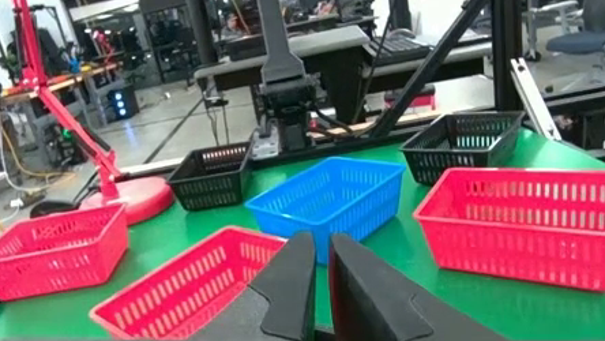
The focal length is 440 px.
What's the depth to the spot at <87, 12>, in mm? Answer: About 4515 millimetres.
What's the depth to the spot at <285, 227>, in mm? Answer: About 429 millimetres.
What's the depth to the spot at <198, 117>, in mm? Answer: About 5189 millimetres.
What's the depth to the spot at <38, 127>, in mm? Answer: About 4091 millimetres.
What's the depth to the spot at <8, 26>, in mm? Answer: About 3964 millimetres.
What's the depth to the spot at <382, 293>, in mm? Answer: About 73 millimetres.
